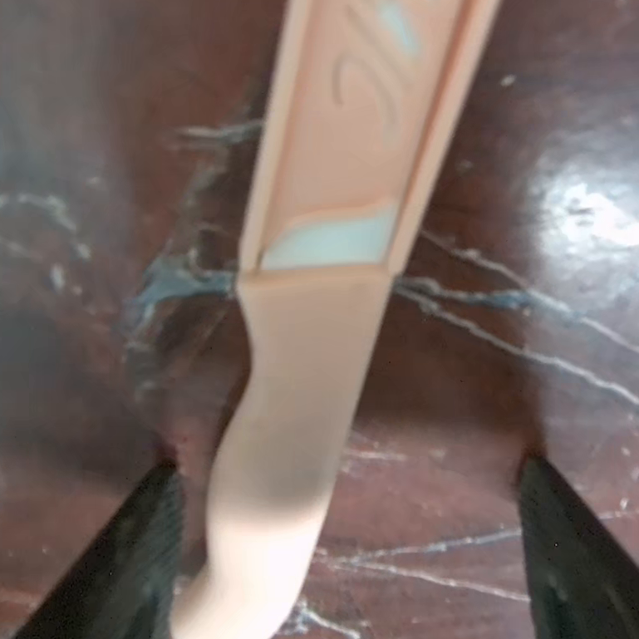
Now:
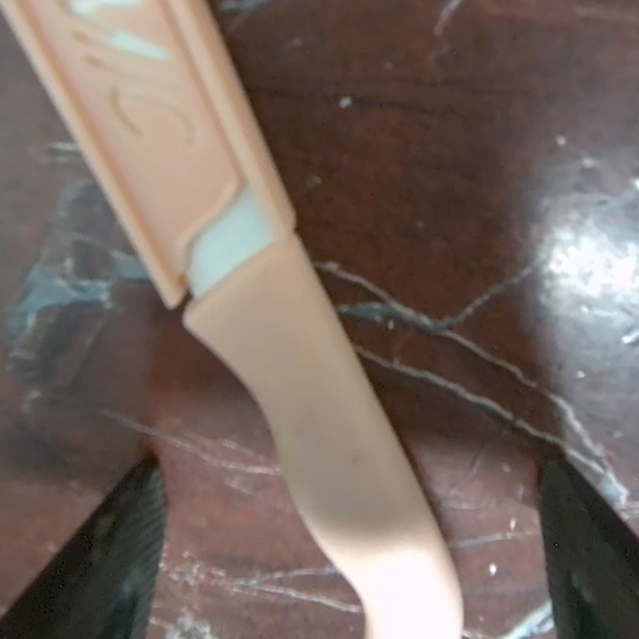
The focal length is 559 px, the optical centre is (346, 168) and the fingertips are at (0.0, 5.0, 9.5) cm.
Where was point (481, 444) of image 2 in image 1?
[602, 429]
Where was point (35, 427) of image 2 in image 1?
[145, 416]
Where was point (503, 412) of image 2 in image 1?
[631, 397]
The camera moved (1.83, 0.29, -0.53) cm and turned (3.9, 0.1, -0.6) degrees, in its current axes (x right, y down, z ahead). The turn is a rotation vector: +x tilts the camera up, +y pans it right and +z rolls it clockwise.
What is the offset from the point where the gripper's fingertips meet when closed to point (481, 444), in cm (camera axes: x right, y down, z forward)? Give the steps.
In image 1: (602, 429)
Lens distortion: small
Without the rotation = (602, 429) rotated by (-3.9, -0.1, 0.6) degrees = (607, 480)
Shift in x = 607 - 481 = 126 px
Pixels from centre = 607 - 346 = 261 px
Depth = (focal length * move right - pixels from centre * move ahead) / shift = (559 * 1.83 - 261 * (-0.53)) / 126 = (1022.97 - (-138.33)) / 126 = 1161.3 / 126 = 9.2 cm
Right of the camera ≈ 2.2 cm
Down from the camera ≈ 4.3 cm
Offset = (right, down, depth) - fingertips = (2.2, 4.3, 9.2) - (0.0, 5.0, 9.5) = (2.2, -0.7, -0.3) cm
Would the fingertips close on that exact spot? maybe
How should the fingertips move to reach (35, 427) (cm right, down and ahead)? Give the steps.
In image 1: (145, 416)
Lens distortion: small
Without the rotation = (145, 416) rotated by (-3.9, -0.1, 0.6) degrees = (134, 461)
Shift in x = 134 - 35 = 99 px
Pixels from centre = 134 - 346 = -212 px
Depth = (focal length * move right - pixels from centre * move ahead) / shift = (559 * 1.83 - (-212) * (-0.53)) / 99 = (1022.97 - 112.36) / 99 = 910.61 / 99 = 9.2 cm
Right of the camera ≈ -5.1 cm
Down from the camera ≈ 4.0 cm
Offset = (right, down, depth) - fingertips = (-5.1, 4.0, 9.2) - (0.0, 5.0, 9.5) = (-5.1, -1.0, -0.3) cm
Would the fingertips close on that exact spot? no
